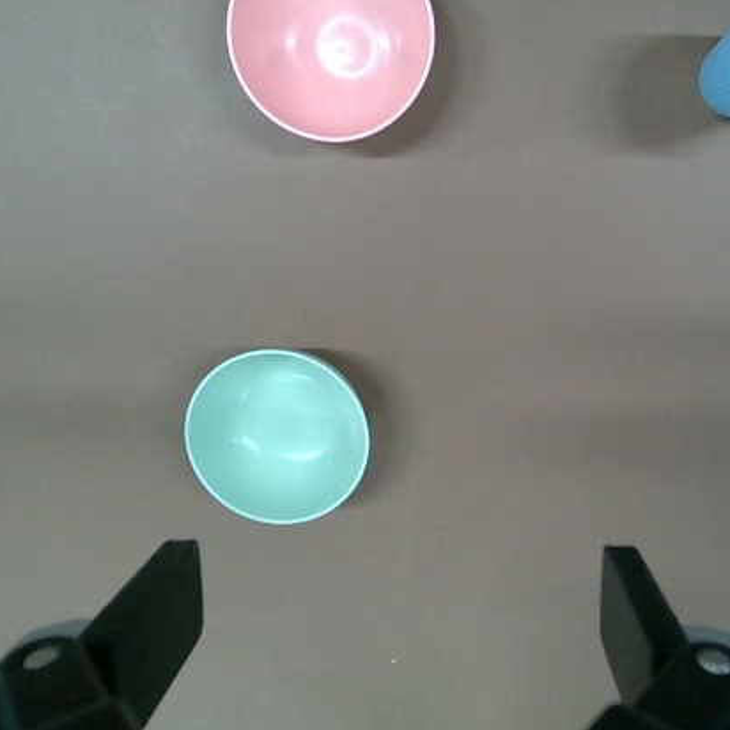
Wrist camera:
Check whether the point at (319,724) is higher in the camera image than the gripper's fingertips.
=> No.
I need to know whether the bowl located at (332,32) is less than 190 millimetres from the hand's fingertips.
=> No.
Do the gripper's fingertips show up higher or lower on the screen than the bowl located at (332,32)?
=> Lower.
